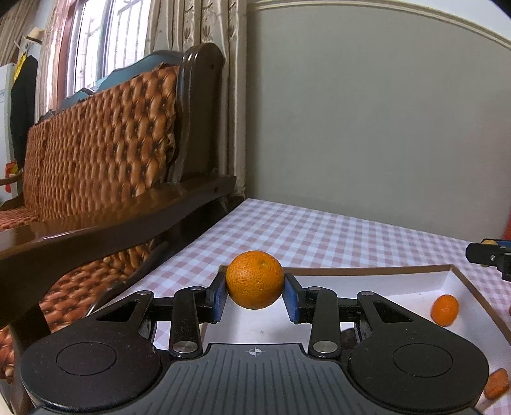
- Edge to edge, how wide is the large orange at (254, 275) (inches)? Tell me briefly.
- 1.3 in wide.
